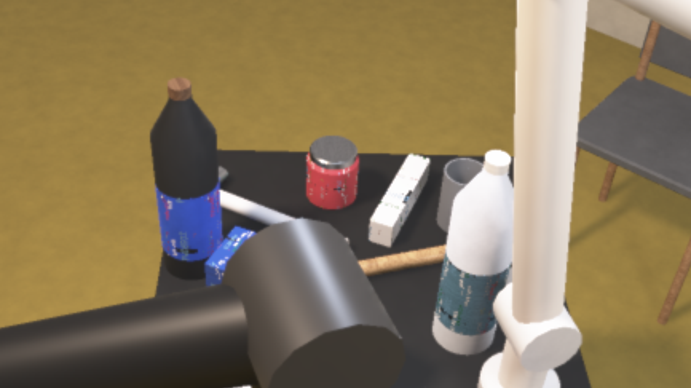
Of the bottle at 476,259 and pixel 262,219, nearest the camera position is the bottle at 476,259.
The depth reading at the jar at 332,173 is 1.44 meters.
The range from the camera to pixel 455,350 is 1.27 meters.
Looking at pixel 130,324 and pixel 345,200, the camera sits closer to pixel 130,324.
